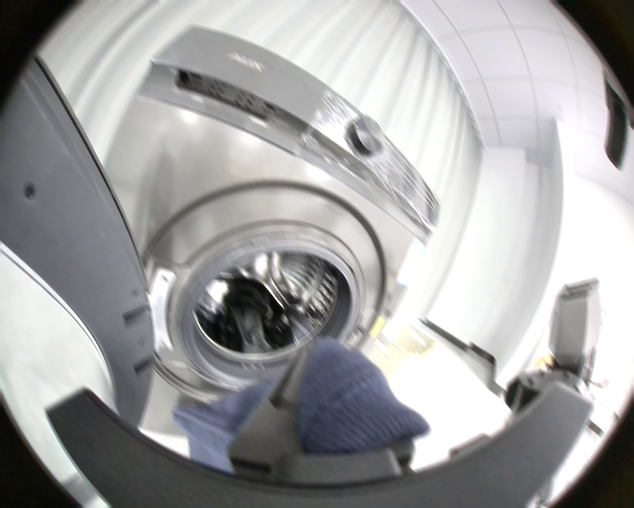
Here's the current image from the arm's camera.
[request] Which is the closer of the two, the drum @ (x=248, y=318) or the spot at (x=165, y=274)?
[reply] spot at (x=165, y=274)
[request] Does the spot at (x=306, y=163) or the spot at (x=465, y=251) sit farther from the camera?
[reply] spot at (x=465, y=251)
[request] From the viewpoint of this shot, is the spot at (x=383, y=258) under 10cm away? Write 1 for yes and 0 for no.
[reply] 0
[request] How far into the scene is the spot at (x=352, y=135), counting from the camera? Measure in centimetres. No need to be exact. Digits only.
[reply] 21
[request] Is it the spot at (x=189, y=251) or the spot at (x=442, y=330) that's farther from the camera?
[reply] spot at (x=442, y=330)
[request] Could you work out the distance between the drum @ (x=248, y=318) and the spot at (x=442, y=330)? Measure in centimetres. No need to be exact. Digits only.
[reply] 251
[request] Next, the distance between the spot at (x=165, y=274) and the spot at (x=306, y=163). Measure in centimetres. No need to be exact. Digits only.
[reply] 22
